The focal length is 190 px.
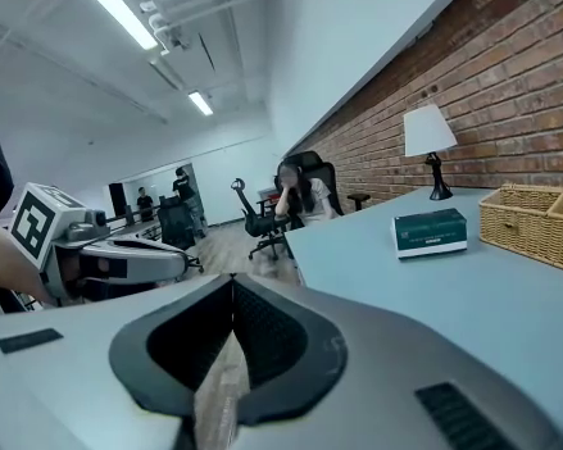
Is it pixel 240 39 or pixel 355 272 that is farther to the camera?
pixel 240 39

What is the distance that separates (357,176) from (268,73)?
9.176 feet

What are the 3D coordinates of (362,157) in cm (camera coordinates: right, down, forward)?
(67.6, -52.4, 152.3)

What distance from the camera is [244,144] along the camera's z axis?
4528 mm

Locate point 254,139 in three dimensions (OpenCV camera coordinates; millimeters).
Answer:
(-623, -2148, 4538)

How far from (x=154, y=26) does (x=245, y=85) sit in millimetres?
2845

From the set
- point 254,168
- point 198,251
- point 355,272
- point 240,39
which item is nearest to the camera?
point 355,272

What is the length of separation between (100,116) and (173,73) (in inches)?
90.17

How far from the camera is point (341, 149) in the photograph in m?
1.820

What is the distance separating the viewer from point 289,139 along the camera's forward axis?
3.276 meters

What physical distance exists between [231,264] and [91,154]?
4.652 meters

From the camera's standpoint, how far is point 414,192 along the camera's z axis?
930 mm

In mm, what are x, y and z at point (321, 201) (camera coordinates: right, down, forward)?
(298, -166, 1473)

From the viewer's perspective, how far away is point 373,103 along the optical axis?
110.4 cm

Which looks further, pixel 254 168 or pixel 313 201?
pixel 254 168

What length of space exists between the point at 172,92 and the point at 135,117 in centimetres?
127.2

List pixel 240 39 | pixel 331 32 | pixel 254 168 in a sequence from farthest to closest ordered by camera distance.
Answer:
pixel 254 168, pixel 240 39, pixel 331 32

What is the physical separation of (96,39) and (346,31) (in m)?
2.719

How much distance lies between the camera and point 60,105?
1.549 m

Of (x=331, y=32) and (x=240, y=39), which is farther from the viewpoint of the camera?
(x=240, y=39)

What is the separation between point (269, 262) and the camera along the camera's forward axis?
248.7 cm

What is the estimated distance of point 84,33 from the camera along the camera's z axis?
0.753m

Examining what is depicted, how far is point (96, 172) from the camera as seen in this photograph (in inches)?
130.26
